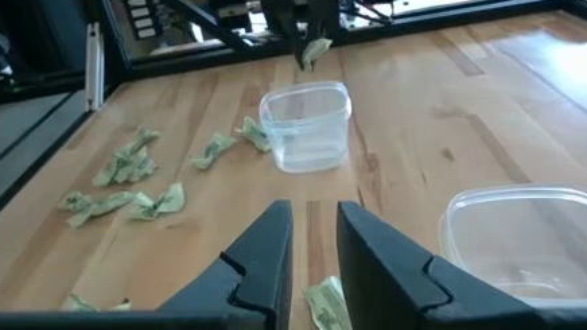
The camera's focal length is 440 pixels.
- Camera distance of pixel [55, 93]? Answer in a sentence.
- Pixel [55, 93] sits 80.7cm from the camera.
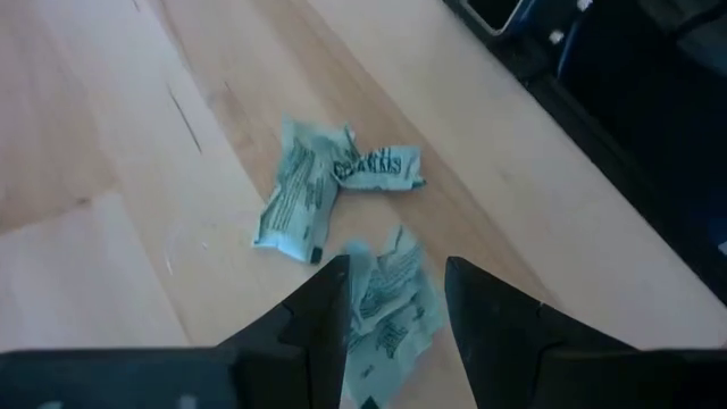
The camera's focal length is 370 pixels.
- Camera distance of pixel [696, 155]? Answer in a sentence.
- Pixel [696, 155] sits 18.5cm from the camera.
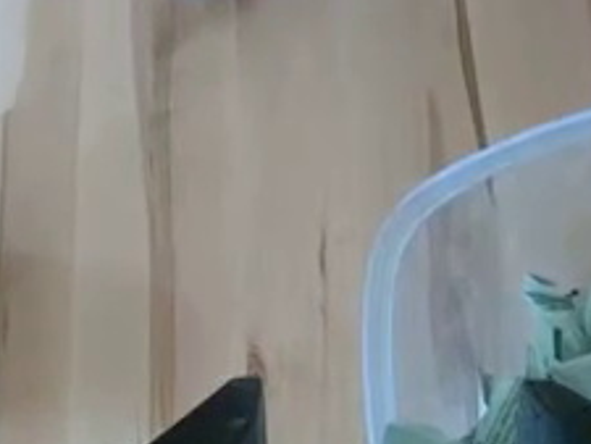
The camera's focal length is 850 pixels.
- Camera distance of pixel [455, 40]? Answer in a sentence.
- Pixel [455, 40] sits 24.2cm from the camera.
